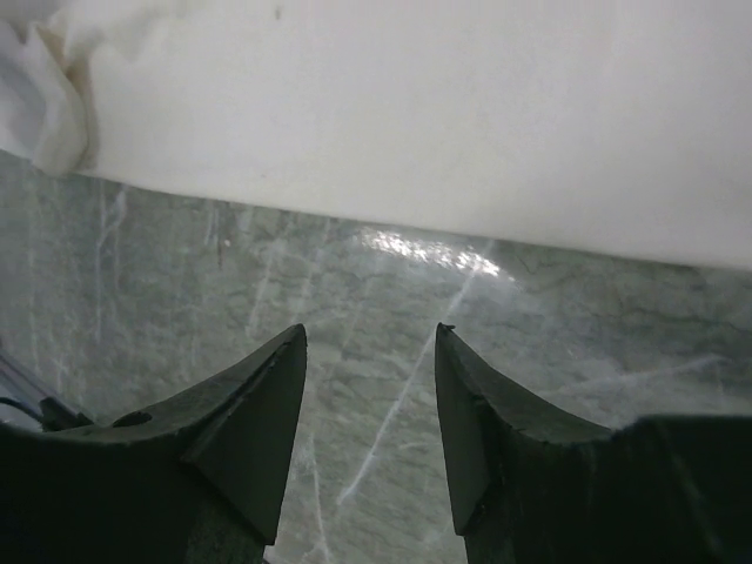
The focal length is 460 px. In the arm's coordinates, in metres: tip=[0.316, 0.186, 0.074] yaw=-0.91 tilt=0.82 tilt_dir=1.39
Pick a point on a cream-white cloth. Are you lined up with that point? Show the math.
Cream-white cloth: at (585, 126)
Where the gripper would land if it went straight down: (457, 288)
Gap right in the image: about 0.045 m
Gap up in the image: about 0.065 m
Image right, in the arm's axes = (cos(yaw), sin(yaw)) = (cos(-0.91), sin(-0.91)) = (0.614, -0.790)
Image up, in the arm's axes = (-sin(yaw), cos(yaw)) = (0.790, 0.614)
Move = gap right * image right + gap up * image up = 0.045 * (0.614, -0.790) + 0.065 * (0.790, 0.614) = (0.079, 0.004) m
New position = tip + move = (0.316, 0.186) + (0.079, 0.004) = (0.395, 0.190) m
Length of the move = sqrt(0.079^2 + 0.004^2) = 0.079 m
Lined up (within 0.02 m)? 0.079 >= 0.02, so no
